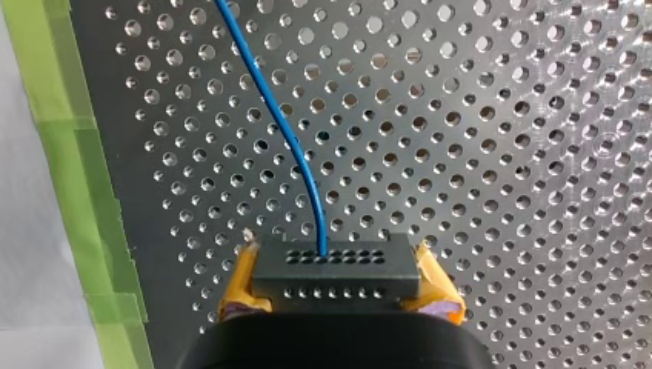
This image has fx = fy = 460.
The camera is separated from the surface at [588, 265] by 31.2 centimeters.
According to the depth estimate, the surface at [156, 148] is 29.8 centimeters from the camera.
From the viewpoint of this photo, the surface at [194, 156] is 29.9 centimeters away.
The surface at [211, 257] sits 32.5 centimeters from the camera.
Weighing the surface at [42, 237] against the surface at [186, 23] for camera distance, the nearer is the surface at [186, 23].
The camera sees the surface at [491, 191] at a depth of 29.8 centimeters.
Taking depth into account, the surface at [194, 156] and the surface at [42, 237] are 13.1 centimeters apart.
